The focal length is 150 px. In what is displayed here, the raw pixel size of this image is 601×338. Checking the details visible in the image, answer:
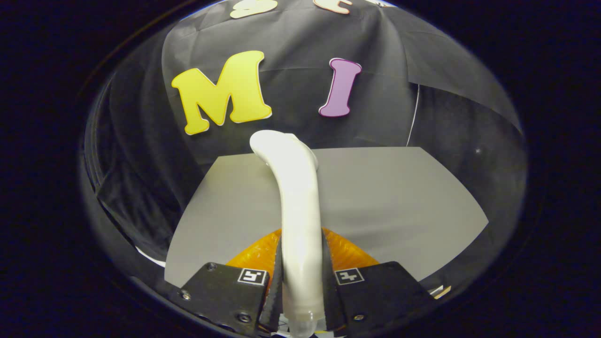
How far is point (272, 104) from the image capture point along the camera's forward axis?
1.659 feet

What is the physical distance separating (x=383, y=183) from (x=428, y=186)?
0.098m

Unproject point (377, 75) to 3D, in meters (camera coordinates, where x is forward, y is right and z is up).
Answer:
(0.466, 0.317, 0.480)

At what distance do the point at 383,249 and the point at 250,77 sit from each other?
61.0cm

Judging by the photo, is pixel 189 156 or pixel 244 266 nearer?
pixel 244 266

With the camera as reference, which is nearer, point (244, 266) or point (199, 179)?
point (244, 266)

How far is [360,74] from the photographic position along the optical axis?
1.579 feet

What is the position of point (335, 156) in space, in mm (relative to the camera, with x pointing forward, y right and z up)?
(287, 60, 34)

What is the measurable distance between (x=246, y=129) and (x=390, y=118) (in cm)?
65.0

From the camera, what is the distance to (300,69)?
0.433m

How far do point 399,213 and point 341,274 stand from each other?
0.143 meters

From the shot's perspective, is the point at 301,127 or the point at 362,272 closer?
the point at 362,272

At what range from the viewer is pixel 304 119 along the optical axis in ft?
1.927

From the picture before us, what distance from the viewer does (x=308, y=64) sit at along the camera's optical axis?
42.5cm

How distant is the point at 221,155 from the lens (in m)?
0.575

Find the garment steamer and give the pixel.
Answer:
(298, 206)

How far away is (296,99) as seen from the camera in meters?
0.518

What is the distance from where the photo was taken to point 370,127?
65.1 cm
